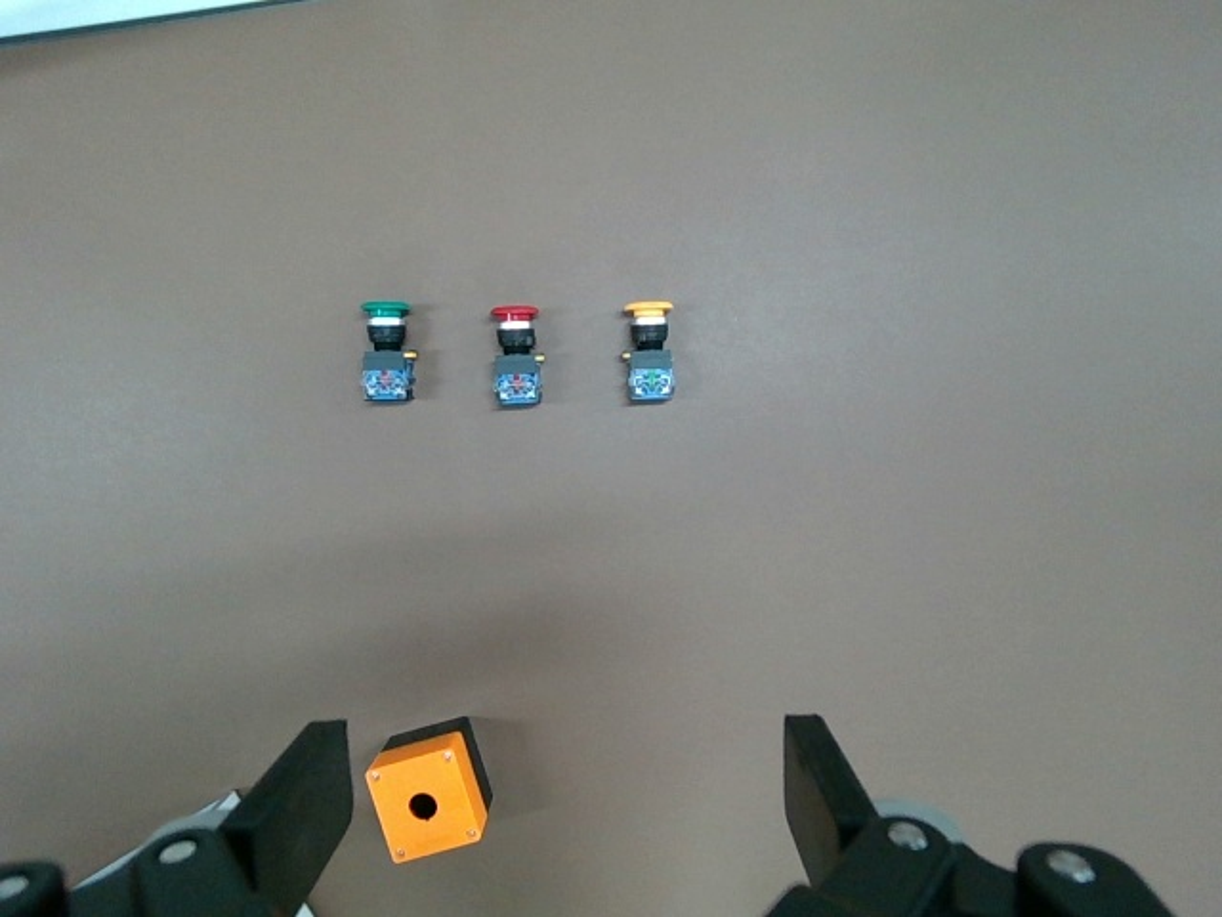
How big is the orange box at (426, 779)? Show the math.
Real span ≈ 9.7 cm
Opposite edges: (412, 732), (448, 849)
Apparent span = sqrt((448 - 412)^2 + (849 - 732)^2) = 122 px
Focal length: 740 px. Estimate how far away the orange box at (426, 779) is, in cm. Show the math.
Distance = focal length * real span / apparent span = 740 * 9.7 / 122 = 58.8 cm
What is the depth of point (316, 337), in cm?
61.1
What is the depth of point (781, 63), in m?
0.59
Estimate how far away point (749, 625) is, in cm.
62.6
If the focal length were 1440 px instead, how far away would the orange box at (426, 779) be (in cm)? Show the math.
Distance = focal length * real span / apparent span = 1440 * 9.7 / 122 = 114.5 cm
